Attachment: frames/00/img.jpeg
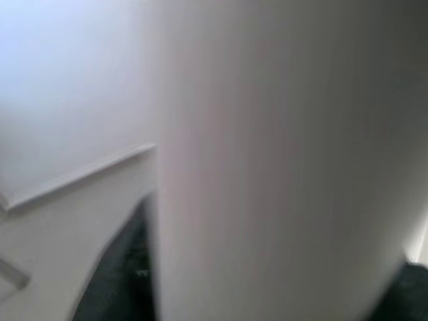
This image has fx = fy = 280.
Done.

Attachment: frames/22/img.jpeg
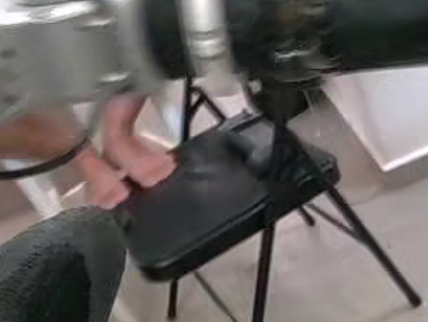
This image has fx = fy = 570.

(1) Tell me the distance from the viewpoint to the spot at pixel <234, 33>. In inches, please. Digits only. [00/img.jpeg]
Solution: 4
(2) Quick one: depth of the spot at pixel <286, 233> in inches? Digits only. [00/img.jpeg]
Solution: 3
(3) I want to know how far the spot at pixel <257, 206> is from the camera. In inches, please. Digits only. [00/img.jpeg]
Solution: 3
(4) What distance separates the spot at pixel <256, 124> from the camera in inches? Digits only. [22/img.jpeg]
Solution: 46
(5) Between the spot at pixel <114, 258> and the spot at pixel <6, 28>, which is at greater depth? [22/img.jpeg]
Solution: spot at pixel <6, 28>
